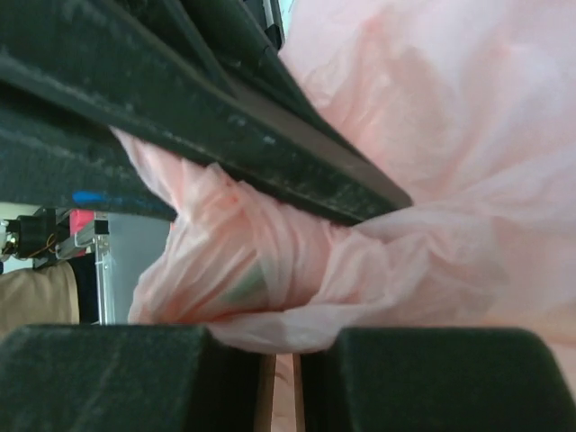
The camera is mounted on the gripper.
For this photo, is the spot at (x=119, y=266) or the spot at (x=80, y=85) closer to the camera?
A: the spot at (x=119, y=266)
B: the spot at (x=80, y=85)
B
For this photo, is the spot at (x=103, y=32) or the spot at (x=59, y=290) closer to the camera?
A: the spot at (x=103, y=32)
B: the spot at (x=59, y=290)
A
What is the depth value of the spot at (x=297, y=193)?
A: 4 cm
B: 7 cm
B
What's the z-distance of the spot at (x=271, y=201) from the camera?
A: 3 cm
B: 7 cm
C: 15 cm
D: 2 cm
B
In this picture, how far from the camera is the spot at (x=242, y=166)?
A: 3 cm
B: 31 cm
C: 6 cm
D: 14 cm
C
